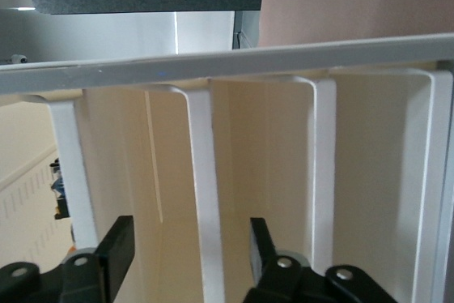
- Sideways distance, fingertips to the white drawer-front rib seen at 200,194?
- Right 0.5 cm
- Depth to the white drawer-front rib seen at 200,194, please.
- 16.9 cm
